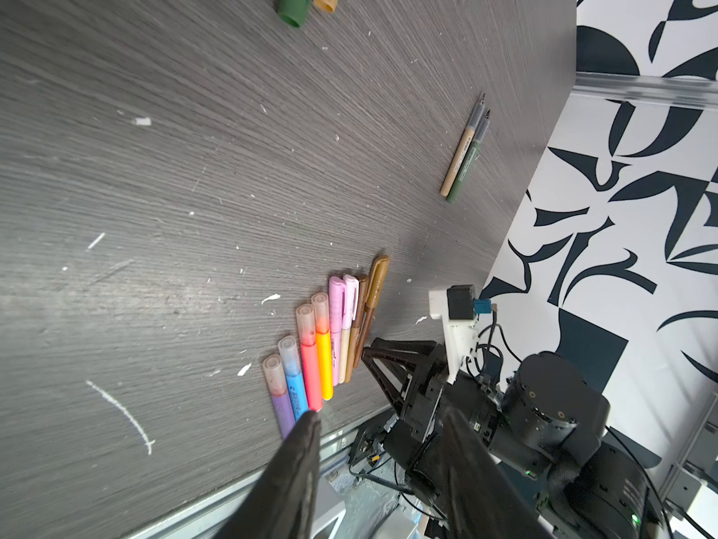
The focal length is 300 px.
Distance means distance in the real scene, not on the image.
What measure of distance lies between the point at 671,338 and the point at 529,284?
0.871ft

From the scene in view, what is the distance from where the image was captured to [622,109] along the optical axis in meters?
0.62

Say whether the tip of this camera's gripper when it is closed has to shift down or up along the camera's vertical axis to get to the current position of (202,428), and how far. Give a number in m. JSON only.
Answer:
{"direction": "down", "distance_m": 0.068}

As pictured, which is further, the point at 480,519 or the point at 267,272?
the point at 267,272

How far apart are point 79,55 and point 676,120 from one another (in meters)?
0.92

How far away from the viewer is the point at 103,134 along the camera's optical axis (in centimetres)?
13.9

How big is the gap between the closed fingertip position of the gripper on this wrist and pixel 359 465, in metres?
0.46

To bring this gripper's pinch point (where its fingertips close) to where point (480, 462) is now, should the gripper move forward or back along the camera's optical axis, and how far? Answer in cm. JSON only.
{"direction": "back", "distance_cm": 2.5}

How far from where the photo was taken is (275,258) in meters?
0.23

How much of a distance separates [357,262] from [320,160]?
0.366ft

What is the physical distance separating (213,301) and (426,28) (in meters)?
0.27

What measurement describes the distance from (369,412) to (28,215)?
443mm

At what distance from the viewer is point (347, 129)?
23.2 centimetres

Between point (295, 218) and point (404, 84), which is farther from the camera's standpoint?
point (404, 84)

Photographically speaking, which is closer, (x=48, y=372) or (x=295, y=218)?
(x=48, y=372)

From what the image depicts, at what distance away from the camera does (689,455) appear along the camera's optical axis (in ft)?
1.67

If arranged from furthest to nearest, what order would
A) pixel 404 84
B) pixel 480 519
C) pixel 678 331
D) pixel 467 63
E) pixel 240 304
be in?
pixel 678 331 → pixel 467 63 → pixel 404 84 → pixel 240 304 → pixel 480 519

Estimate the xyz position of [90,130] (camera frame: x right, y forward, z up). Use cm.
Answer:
(-11.5, 13.5, 5.6)

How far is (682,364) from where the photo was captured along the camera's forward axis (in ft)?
1.77

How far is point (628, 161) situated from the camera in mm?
612

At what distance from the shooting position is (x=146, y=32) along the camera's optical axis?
13.4cm

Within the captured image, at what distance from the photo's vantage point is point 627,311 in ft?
1.95

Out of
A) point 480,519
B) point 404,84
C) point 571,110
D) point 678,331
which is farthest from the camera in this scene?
point 571,110

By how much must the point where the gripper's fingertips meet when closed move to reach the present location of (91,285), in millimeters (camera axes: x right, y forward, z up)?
(-138, 63, 40)

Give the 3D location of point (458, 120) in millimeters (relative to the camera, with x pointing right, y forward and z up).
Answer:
(118, 340, 164)

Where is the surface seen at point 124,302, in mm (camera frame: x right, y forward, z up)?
(-126, 172, -16)

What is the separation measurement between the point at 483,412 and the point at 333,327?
0.560ft
